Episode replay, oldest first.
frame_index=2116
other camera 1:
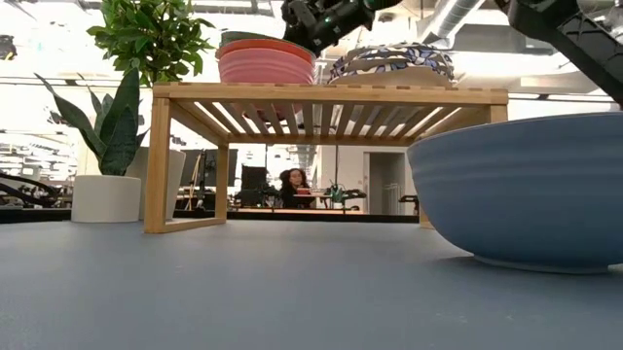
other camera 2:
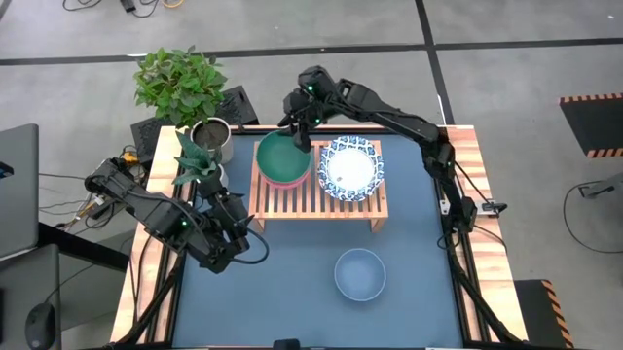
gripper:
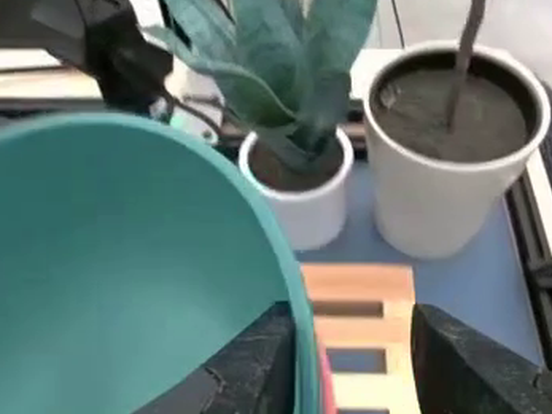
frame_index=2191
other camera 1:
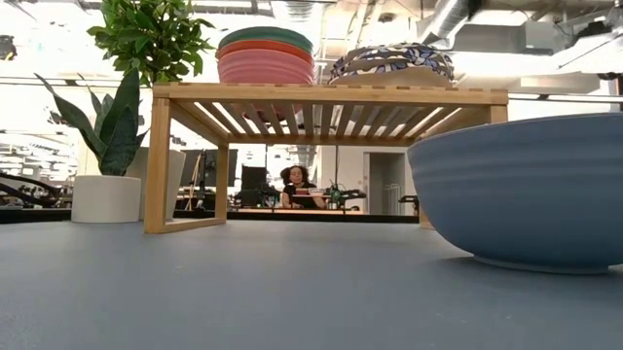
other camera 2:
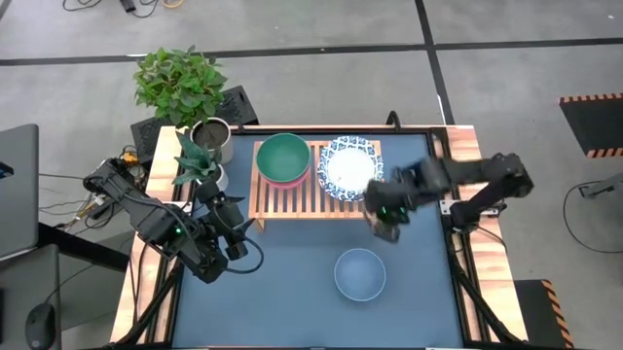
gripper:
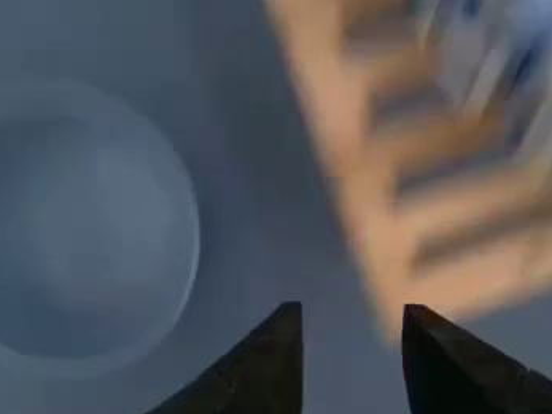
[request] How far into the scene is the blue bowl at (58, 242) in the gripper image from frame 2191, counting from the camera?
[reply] 35.6 cm.
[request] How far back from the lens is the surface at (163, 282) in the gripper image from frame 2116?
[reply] 17.4 cm.
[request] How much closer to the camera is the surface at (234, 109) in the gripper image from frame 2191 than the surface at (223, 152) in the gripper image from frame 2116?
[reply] 19.2 cm.
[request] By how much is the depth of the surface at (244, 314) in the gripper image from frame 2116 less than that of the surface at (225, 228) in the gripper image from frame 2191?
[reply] 19.7 cm.
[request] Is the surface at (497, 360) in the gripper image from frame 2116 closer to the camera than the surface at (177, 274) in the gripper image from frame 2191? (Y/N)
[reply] Y.
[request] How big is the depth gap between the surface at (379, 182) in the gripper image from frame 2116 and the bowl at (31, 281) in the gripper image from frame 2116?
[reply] 24.2 cm.
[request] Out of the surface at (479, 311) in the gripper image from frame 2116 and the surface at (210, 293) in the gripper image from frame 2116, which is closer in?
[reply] The surface at (210, 293) in the gripper image from frame 2116.
